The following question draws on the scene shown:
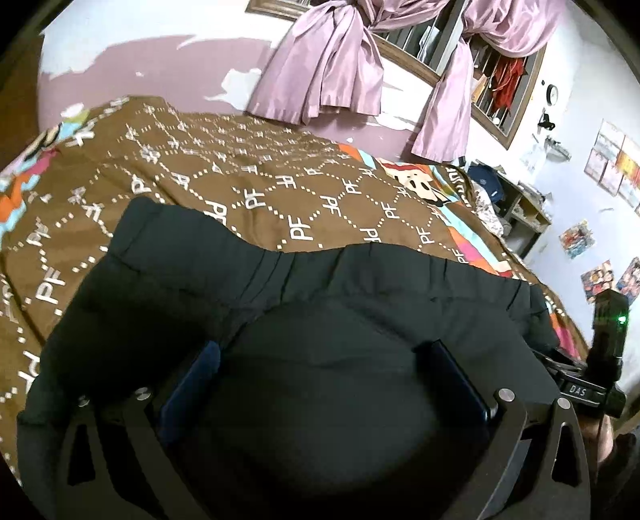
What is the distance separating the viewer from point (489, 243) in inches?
26.93

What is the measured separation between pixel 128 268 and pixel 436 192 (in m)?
1.021

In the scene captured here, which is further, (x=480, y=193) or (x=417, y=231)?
(x=480, y=193)

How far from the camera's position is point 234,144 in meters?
0.549

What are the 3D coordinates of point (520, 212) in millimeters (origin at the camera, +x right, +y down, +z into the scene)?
(1318, -330, 1205)

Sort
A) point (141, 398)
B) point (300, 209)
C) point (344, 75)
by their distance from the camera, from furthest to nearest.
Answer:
1. point (344, 75)
2. point (300, 209)
3. point (141, 398)

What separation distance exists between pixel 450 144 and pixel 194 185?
4.066 ft

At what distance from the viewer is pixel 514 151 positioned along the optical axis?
131.9 cm

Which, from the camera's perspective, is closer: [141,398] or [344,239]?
[141,398]

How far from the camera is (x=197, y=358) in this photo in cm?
9.2

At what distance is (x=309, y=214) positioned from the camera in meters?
0.314

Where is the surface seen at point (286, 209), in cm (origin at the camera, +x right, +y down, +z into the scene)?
(-4.3, -6.4, 30.6)

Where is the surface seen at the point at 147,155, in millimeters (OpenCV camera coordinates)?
(-240, -148, 258)

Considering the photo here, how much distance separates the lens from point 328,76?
682 millimetres

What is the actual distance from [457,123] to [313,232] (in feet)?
3.862

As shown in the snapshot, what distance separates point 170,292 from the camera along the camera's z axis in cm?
13.0

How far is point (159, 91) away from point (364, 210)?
859 mm

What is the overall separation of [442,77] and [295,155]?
3.212 ft

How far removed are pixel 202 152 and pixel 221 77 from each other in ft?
1.960

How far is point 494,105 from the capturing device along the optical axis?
3.487ft

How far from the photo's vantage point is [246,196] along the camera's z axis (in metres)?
0.302

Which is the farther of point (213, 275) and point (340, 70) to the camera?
point (340, 70)

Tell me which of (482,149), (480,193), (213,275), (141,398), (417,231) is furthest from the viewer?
(482,149)
